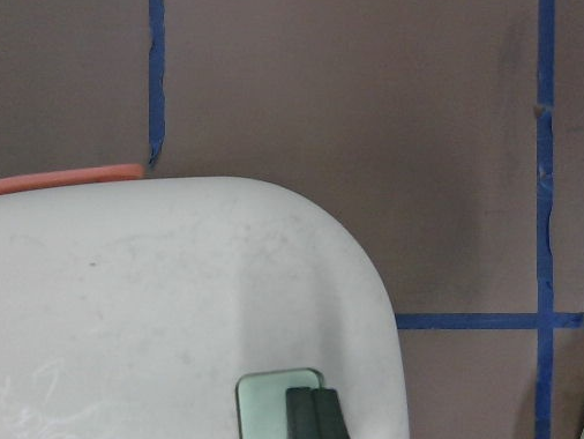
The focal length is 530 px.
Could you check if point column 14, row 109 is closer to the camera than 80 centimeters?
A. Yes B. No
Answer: A.
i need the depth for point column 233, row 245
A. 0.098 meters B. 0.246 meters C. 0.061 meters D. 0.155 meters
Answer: D.
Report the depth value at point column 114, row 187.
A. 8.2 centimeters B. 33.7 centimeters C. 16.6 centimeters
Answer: C.
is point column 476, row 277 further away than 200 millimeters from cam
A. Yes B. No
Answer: A.
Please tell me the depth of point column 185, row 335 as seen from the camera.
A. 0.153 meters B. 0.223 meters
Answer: A.
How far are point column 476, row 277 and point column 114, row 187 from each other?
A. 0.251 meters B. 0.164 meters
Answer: A.
